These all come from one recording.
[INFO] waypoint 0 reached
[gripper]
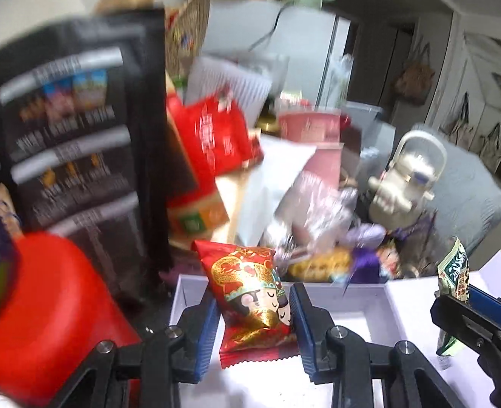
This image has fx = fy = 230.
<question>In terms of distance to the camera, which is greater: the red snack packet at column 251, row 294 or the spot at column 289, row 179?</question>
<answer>the spot at column 289, row 179</answer>
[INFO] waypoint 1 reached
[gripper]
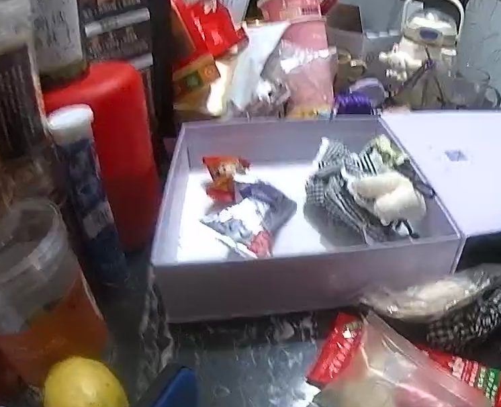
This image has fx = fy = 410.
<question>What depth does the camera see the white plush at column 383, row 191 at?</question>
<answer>0.314m</answer>
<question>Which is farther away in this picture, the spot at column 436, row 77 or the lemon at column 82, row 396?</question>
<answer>the spot at column 436, row 77</answer>
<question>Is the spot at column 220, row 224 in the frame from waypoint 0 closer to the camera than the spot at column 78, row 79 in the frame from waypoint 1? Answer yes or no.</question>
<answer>yes</answer>
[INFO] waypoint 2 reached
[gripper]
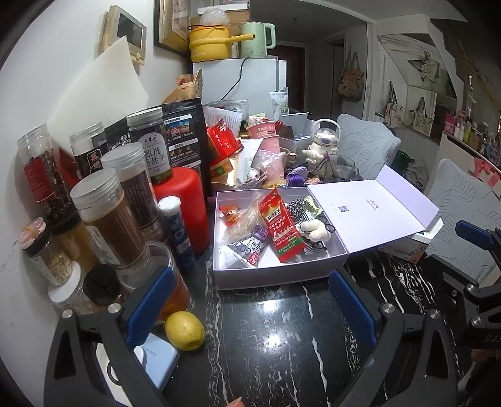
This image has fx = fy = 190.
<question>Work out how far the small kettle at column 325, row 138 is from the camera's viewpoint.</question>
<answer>0.527m</answer>
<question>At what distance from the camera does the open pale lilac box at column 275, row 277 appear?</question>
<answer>0.296m</answer>
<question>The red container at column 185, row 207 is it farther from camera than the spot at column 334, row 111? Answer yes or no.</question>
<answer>no</answer>
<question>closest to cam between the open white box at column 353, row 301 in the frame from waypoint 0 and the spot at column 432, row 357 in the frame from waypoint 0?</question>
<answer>the spot at column 432, row 357 in the frame from waypoint 0</answer>
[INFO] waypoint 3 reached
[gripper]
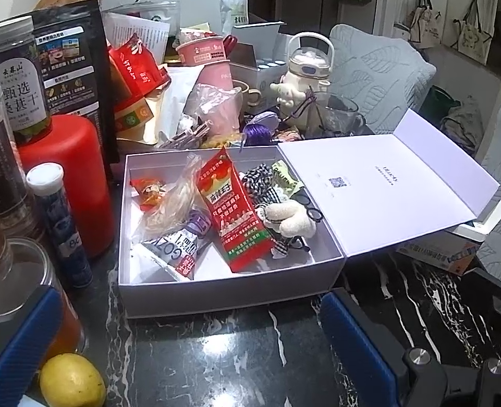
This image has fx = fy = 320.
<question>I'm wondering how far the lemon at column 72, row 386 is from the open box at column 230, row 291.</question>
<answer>0.167m</answer>
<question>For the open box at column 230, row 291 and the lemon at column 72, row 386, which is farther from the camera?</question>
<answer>the open box</answer>
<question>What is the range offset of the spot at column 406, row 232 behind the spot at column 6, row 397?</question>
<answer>0.284m</answer>
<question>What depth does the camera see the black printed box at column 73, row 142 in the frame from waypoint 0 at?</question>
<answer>0.110m</answer>
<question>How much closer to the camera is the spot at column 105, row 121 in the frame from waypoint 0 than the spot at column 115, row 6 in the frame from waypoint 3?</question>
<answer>0.705m</answer>
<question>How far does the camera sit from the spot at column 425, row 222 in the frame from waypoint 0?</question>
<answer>0.247m</answer>
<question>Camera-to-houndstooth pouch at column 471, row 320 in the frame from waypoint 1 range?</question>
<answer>0.241m</answer>
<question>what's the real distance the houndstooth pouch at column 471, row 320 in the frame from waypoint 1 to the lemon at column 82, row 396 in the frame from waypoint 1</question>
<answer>0.251m</answer>
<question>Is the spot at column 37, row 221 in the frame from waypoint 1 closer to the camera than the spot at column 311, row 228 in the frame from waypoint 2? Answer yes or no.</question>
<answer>yes</answer>
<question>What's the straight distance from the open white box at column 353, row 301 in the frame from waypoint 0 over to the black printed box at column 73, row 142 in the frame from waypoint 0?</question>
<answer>0.291m</answer>
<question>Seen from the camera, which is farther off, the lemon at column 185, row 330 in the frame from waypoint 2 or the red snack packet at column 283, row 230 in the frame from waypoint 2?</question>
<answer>the red snack packet</answer>
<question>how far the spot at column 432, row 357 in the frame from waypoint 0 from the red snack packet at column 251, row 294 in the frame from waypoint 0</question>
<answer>0.216m</answer>
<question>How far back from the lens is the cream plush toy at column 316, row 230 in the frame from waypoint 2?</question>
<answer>0.324m</answer>
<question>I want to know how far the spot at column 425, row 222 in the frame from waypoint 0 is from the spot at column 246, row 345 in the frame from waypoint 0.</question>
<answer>0.288m</answer>
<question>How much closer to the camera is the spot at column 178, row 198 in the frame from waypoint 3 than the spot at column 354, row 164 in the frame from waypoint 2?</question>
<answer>0.118m</answer>
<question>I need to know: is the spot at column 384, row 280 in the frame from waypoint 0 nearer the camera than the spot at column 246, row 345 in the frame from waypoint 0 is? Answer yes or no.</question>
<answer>no</answer>
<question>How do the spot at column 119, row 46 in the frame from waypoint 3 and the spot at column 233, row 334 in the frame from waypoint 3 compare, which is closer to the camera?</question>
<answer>the spot at column 233, row 334 in the frame from waypoint 3</answer>
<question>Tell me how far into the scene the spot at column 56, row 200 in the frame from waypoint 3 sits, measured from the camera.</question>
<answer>0.235m</answer>
